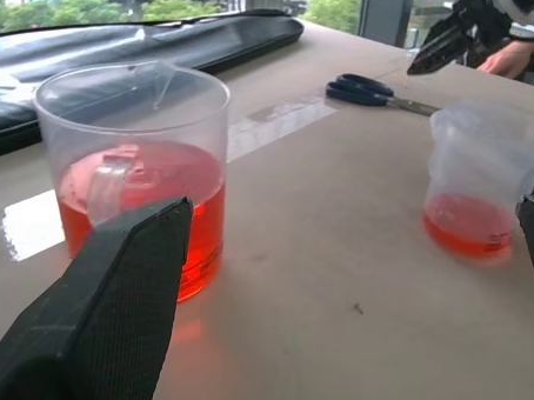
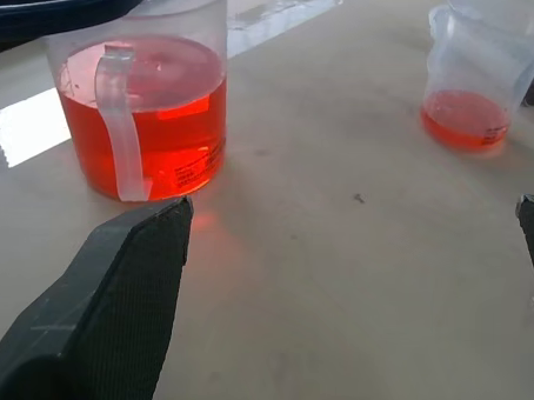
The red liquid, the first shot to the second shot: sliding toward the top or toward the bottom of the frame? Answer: Toward the top
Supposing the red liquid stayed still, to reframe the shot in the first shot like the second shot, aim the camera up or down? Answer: Down
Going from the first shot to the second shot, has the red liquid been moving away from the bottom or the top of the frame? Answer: The bottom
